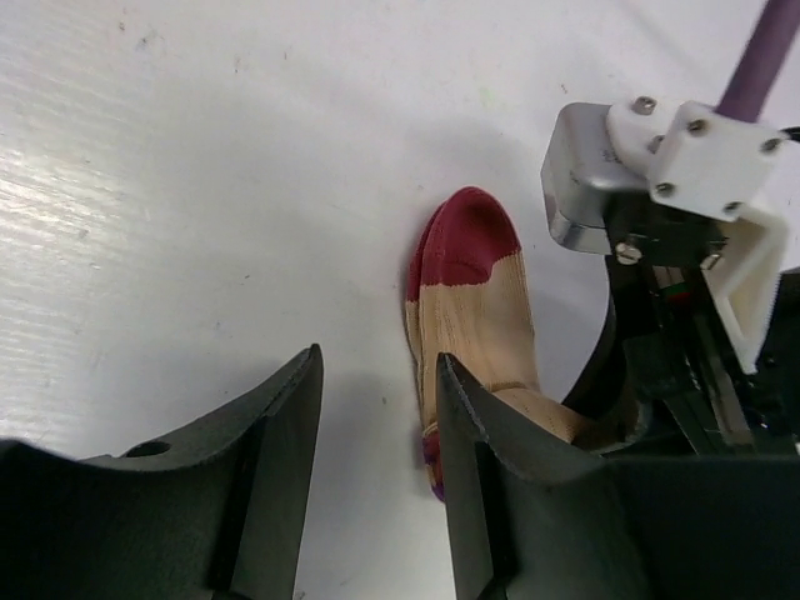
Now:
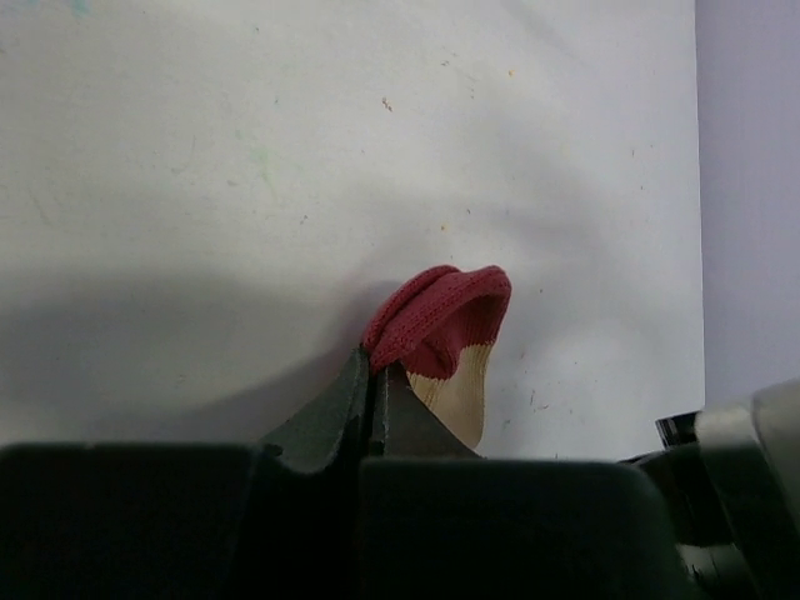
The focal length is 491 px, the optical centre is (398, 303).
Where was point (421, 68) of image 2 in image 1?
[595, 73]
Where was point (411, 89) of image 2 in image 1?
[585, 84]
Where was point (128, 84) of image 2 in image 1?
[432, 34]
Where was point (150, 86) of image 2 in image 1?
[441, 38]
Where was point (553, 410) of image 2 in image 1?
hidden
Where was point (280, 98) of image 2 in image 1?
[503, 63]
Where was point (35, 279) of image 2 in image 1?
[376, 108]
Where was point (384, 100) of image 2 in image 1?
[565, 84]
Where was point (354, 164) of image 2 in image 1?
[538, 115]
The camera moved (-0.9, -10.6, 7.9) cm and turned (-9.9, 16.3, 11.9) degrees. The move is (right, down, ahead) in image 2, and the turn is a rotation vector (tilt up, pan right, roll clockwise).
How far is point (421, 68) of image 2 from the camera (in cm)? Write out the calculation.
In image 1: (595, 73)
Lens distortion: small
Corrected for the turn = (595, 73) rotated by (9.9, -16.3, -11.9) degrees = (397, -47)
Parallax in y = -47 − 68 = -115 px
Pixels from centre = -47 − 303 = -350 px
Depth = (focal length × move down − pixels from centre × move ahead) ÷ parallax = (491 × (-10.6) − (-350) × 7.9) ÷ (-115) = (-5204.6 − (-2765)) ÷ (-115) = -2439.6 ÷ (-115) = 21.2 cm
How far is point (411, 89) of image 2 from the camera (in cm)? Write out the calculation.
In image 1: (585, 84)
Lens distortion: small
Corrected for the turn = (585, 84) rotated by (9.9, -16.3, -11.9) degrees = (389, -34)
Parallax in y = -34 − 89 = -123 px
Pixels from centre = -34 − 303 = -337 px
Depth = (focal length × move down − pixels from centre × move ahead) ÷ parallax = (491 × (-10.6) − (-337) × 7.9) ÷ (-123) = (-5204.6 − (-2662.3)) ÷ (-123) = -2542.3 ÷ (-123) = 20.7 cm
